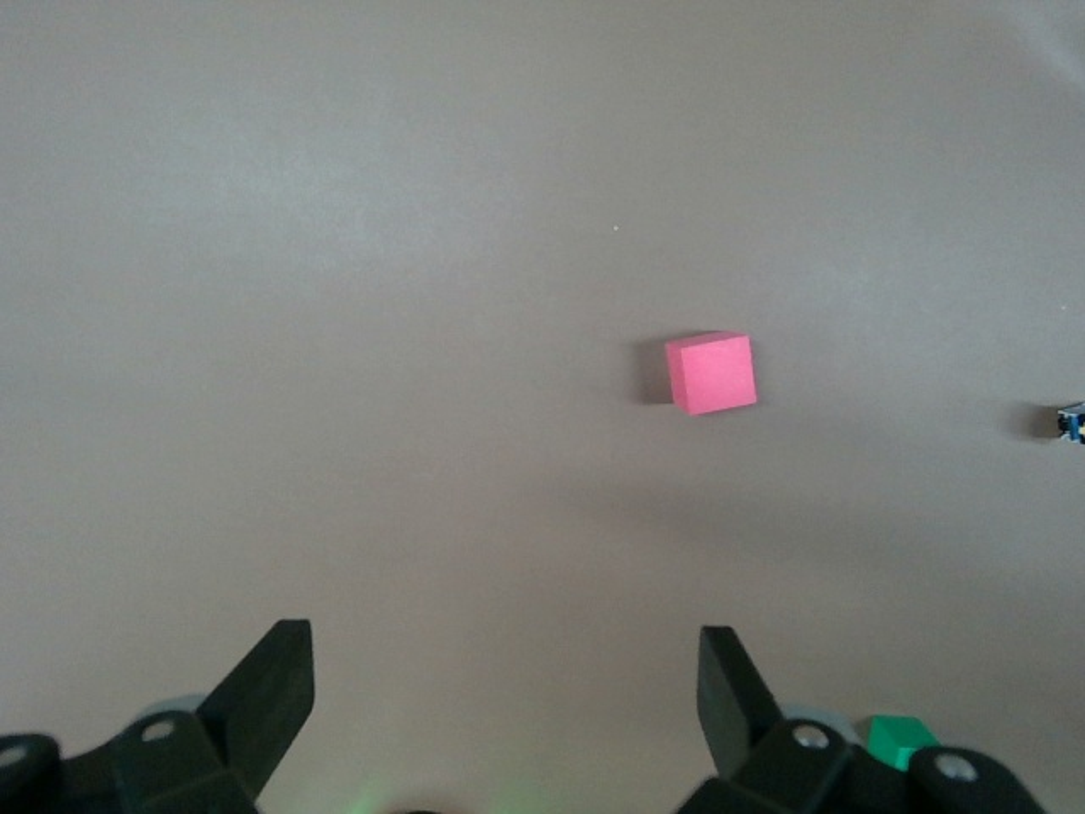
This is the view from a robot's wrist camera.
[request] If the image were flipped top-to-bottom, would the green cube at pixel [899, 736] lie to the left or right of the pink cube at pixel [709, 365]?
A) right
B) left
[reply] A) right
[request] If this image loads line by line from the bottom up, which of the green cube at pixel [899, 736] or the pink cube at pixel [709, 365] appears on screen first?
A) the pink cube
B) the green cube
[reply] B) the green cube
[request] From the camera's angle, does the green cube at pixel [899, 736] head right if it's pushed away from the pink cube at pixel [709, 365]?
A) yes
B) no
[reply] A) yes
